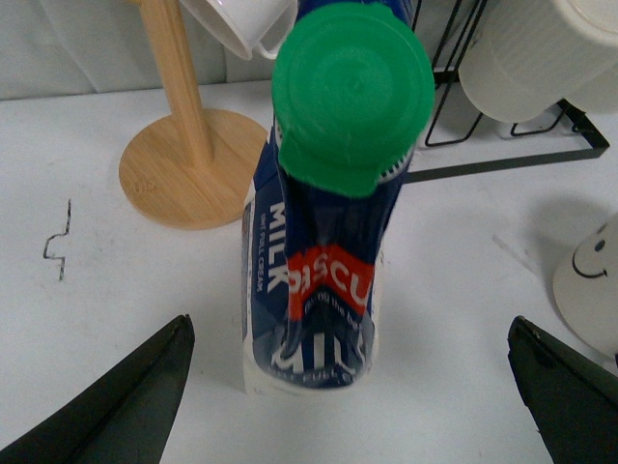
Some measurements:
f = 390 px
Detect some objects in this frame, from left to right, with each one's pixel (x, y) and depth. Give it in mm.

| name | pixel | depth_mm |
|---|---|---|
| wooden mug stand | [193, 167] | 303 |
| white mug | [527, 56] | 229 |
| white cup with face | [585, 283] | 243 |

